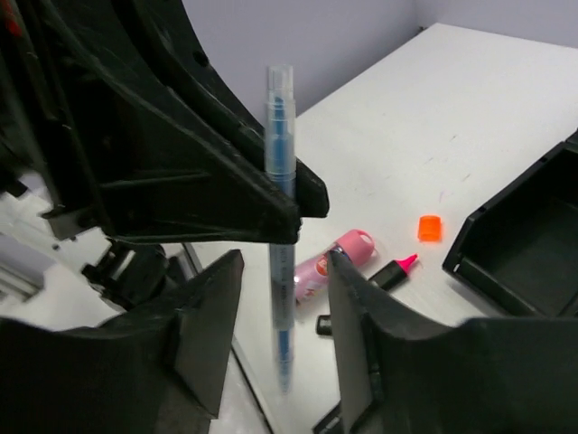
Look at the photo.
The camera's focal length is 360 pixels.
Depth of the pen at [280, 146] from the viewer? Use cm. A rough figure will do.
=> 11 cm
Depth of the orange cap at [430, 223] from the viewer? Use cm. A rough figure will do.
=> 45 cm
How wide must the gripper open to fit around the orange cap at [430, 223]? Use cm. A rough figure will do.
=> 3 cm
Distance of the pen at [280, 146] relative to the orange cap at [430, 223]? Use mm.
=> 380 mm
